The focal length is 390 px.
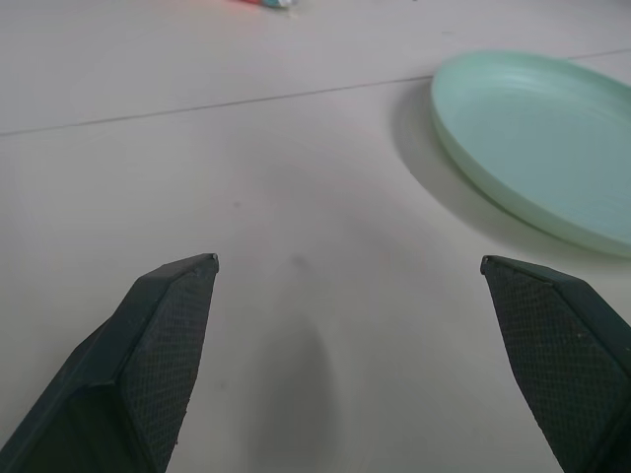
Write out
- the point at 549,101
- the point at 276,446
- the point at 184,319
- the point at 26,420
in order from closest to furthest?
the point at 26,420
the point at 184,319
the point at 276,446
the point at 549,101

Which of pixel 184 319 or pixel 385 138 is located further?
pixel 385 138

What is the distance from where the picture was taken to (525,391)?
8.3cm

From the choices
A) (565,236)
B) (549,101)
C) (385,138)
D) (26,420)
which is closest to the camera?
(26,420)

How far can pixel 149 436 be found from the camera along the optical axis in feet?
0.21

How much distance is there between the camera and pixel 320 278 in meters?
0.16

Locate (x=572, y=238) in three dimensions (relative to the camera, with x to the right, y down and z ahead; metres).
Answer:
(0.127, 0.000, 0.191)

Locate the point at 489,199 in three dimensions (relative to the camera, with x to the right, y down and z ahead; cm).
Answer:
(9.6, -2.1, 21.4)

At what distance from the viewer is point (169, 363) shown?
70 mm

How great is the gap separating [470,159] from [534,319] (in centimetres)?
13.9

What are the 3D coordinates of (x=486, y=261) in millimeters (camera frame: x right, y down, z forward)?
(45, 6, 103)

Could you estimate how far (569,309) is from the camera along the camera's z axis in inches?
2.69

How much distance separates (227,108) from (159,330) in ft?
0.64

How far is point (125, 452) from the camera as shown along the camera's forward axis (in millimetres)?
60

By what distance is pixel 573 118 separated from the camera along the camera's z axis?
0.924 ft

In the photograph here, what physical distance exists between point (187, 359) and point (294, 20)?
0.33 metres

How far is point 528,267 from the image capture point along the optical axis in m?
0.09

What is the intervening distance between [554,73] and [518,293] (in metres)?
0.30

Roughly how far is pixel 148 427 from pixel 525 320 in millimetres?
76

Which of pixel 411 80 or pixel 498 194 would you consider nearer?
pixel 498 194

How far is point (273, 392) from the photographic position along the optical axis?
12.7 cm

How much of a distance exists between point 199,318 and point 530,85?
32.0 centimetres
